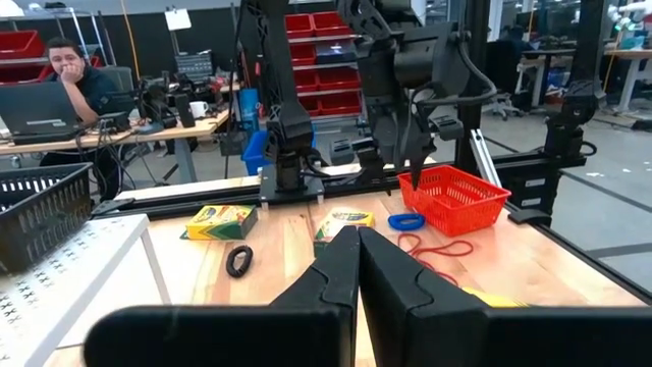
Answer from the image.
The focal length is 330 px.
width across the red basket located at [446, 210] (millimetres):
164
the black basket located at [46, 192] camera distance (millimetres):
254
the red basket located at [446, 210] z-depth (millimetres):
481
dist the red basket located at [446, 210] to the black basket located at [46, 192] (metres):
0.45
